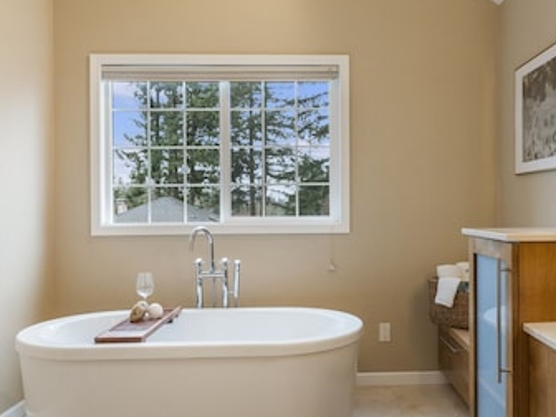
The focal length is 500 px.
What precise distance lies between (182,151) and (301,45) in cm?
109

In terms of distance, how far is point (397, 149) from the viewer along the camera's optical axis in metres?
3.28

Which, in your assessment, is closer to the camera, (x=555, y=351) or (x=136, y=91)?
(x=555, y=351)

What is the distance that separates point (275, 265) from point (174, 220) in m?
0.77

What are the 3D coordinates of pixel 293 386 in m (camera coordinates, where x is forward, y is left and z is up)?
(2.28, -0.08, -0.82)

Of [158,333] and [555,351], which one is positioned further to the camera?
[158,333]

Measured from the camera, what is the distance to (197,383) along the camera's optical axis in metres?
2.31

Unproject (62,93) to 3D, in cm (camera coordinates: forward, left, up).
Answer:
(350, 139, 75)

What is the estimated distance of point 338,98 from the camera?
333 cm

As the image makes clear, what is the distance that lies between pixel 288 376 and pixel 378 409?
2.98 feet

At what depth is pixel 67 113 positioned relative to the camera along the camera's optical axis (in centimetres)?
350

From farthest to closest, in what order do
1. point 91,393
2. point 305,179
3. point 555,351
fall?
point 305,179, point 91,393, point 555,351

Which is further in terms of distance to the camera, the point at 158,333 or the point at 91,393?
the point at 158,333

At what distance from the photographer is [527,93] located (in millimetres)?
2754

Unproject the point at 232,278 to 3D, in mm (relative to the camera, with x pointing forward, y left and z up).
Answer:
(3342, 282, -464)

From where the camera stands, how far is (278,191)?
11.4ft

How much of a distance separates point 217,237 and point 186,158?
2.00 feet

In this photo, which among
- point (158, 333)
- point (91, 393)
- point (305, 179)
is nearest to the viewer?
point (91, 393)

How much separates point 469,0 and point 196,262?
2.53 m

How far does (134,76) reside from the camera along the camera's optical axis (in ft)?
11.4

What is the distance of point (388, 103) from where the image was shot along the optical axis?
3278 millimetres

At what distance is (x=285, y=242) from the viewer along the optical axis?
132 inches

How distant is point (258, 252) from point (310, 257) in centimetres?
34
